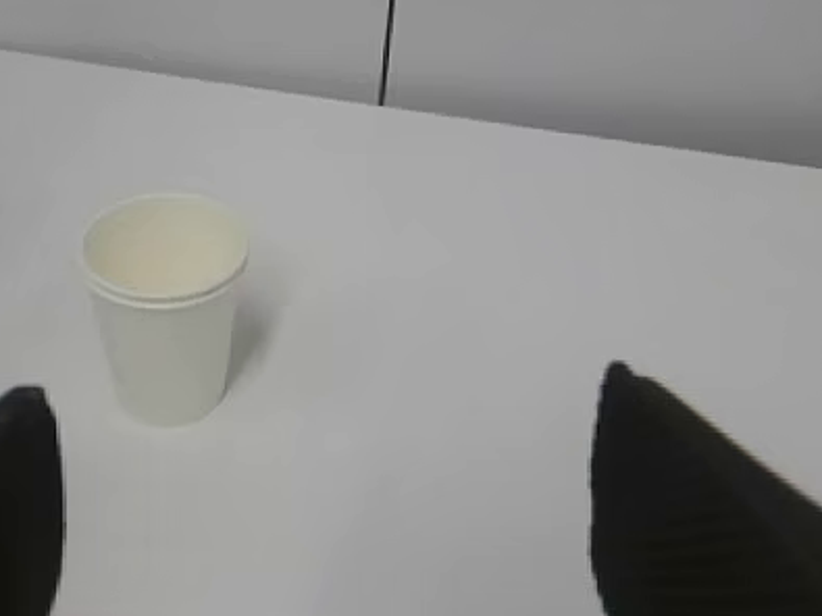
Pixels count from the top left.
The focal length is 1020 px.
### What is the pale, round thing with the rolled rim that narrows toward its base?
It is a white cup that looks like a disposable paper one.

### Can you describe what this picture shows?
A white paper-style cup stands on a plain pale surface, with two dark gripper fingers reaching in from the lower left and lower right edges.

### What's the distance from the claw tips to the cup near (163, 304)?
307mm from the fingertips.

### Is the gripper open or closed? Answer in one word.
Open

